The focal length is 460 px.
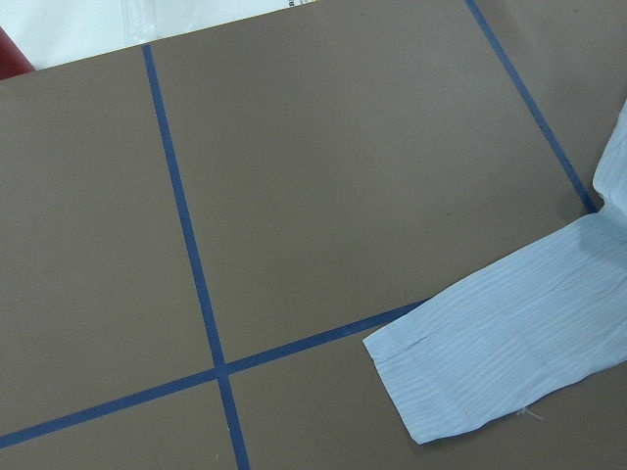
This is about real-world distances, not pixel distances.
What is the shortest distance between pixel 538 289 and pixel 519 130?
0.18 metres

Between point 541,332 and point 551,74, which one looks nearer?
point 541,332

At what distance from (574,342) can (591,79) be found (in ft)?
1.02

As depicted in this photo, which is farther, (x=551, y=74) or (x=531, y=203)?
(x=551, y=74)

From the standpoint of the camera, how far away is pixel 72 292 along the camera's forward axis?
444mm

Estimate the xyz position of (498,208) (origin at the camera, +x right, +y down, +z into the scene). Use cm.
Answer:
(19.0, -3.1, 47.0)

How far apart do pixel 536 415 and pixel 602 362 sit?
0.08m

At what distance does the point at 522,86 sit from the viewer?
0.52 m

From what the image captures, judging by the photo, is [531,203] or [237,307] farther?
[531,203]

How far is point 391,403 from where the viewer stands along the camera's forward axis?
40.5cm

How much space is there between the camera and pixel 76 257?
457 mm

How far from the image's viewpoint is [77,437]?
15.66 inches

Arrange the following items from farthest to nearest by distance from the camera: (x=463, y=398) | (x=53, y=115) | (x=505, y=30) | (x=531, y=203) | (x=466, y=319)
1. (x=505, y=30)
2. (x=53, y=115)
3. (x=531, y=203)
4. (x=466, y=319)
5. (x=463, y=398)

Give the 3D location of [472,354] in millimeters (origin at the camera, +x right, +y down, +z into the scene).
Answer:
(146, 108, 418)

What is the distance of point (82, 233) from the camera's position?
46.6 centimetres

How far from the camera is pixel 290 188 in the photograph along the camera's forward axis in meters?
0.48

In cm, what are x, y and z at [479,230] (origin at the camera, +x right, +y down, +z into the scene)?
(16.8, -0.7, 46.2)

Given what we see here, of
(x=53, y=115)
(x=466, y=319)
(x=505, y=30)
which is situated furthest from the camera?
(x=505, y=30)

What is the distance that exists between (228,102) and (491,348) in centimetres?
37.9

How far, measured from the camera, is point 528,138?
49.9cm

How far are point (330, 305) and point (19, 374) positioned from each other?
29.4cm

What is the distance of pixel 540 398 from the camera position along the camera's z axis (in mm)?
404

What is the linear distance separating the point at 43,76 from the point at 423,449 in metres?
0.58
